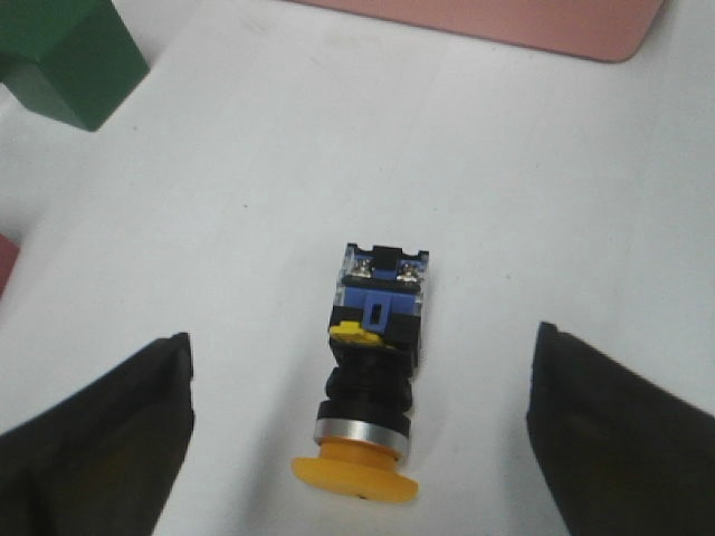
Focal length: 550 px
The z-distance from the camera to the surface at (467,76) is 26.6 cm.
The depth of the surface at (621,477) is 7.9 cm.
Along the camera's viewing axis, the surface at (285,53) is 29.0 cm out.
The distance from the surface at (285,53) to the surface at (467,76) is 9.6 cm.
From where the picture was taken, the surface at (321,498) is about 17.9 cm away.
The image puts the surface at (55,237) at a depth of 24.3 cm.
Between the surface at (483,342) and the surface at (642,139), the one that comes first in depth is the surface at (483,342).
